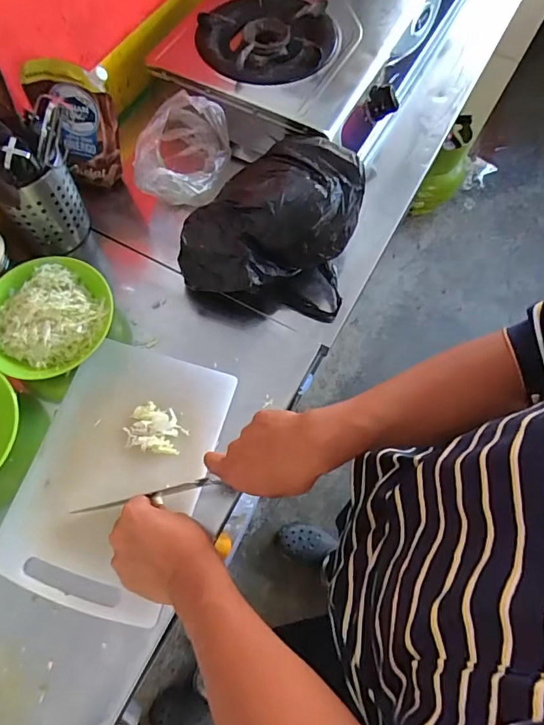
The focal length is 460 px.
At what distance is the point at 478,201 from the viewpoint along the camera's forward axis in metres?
1.723

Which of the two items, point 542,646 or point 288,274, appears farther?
point 288,274

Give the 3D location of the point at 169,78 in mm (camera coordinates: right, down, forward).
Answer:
(-159, -439, 682)

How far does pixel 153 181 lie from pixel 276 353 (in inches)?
11.56

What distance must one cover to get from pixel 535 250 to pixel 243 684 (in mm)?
1785

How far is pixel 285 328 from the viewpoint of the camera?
64.6cm

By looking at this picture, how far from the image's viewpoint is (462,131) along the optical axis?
55.55 inches

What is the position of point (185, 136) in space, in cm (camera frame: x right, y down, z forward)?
(-13.5, -35.0, 68.8)

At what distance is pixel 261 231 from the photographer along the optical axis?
1.891 ft

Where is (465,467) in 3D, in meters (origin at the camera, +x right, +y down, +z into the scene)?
(0.139, 0.075, 0.345)

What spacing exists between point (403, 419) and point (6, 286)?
20.25 inches

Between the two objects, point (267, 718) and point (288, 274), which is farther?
point (288, 274)

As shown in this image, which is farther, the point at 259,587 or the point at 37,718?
the point at 259,587

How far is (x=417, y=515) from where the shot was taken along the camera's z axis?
39.8 centimetres

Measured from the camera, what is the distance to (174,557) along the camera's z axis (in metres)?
0.418

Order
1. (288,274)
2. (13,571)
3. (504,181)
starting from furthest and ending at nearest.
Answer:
(504,181)
(288,274)
(13,571)

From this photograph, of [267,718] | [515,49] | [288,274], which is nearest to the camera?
[267,718]

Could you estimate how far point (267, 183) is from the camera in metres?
0.588

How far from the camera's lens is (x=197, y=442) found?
0.571m

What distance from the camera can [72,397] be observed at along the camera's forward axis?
0.586m

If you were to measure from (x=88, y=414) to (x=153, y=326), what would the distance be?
5.79 inches

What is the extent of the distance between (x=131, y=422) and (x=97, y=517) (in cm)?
11.5

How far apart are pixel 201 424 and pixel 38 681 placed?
1.035 ft
